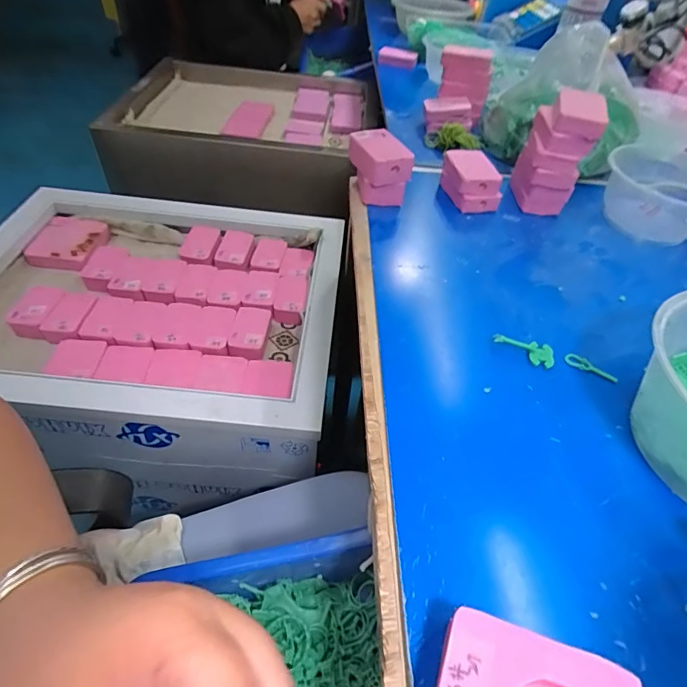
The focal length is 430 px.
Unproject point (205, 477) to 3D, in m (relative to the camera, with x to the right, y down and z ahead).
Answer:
(-0.181, 0.176, 0.572)

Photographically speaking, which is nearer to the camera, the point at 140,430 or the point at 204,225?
the point at 140,430

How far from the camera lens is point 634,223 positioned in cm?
49.5

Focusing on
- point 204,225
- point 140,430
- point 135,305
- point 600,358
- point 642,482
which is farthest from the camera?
point 204,225

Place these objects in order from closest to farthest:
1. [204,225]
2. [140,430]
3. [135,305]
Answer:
[140,430] < [135,305] < [204,225]

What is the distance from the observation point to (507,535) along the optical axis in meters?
0.251

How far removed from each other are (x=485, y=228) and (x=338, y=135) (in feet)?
1.772

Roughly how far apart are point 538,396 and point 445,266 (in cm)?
15.2

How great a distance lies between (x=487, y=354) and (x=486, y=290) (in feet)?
0.266

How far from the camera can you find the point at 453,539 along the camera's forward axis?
0.810ft

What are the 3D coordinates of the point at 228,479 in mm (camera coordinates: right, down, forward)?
(-151, 178, 571)

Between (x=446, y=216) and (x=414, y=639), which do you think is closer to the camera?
(x=414, y=639)

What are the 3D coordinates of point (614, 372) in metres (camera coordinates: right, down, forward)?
(0.215, 0.023, 0.346)

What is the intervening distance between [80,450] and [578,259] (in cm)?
60.5

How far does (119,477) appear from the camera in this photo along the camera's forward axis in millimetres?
449

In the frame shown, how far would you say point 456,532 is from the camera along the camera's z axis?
25.0 cm

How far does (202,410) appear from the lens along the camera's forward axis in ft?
1.528

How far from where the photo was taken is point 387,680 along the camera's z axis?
205 mm

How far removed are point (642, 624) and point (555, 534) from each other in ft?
0.178

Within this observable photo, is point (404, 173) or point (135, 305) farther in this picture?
point (135, 305)

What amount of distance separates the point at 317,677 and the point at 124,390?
335 millimetres

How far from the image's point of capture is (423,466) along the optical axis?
27.6 cm

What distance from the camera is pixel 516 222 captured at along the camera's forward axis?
0.484 m
